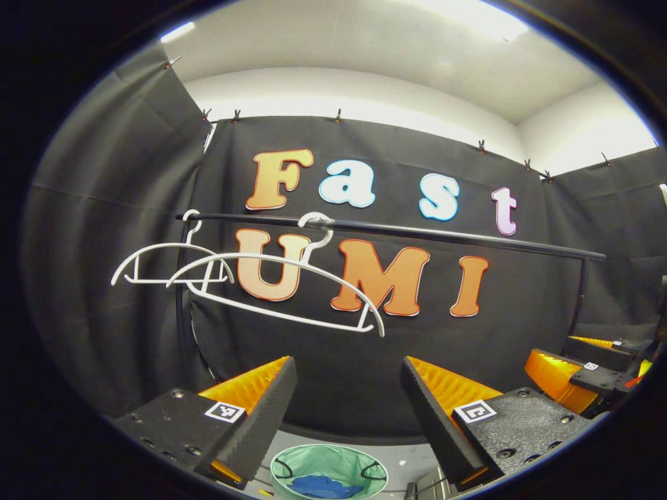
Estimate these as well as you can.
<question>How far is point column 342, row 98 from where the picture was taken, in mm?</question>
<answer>approximately 1110 mm</answer>
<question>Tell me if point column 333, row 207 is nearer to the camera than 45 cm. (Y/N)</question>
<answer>N</answer>
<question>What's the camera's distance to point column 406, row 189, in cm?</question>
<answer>approximately 81.3 cm</answer>
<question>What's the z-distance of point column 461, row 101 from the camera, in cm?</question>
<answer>approximately 125.2 cm</answer>
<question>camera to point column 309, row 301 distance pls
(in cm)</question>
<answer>approximately 81.8 cm</answer>
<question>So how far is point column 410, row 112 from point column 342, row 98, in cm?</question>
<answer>approximately 46.1 cm</answer>
